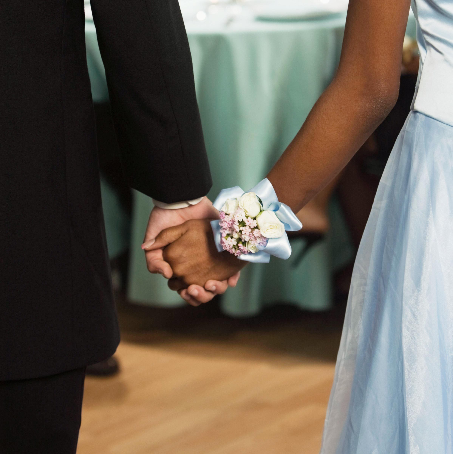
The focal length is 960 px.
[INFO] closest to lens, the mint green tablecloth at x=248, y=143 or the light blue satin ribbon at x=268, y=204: light blue satin ribbon
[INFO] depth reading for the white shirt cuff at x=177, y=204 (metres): 1.35
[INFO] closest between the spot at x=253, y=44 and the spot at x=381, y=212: spot at x=381, y=212
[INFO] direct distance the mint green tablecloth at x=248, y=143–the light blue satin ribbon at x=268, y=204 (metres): 0.91
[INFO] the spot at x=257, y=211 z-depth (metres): 1.28
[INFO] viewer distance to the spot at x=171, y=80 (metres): 1.21
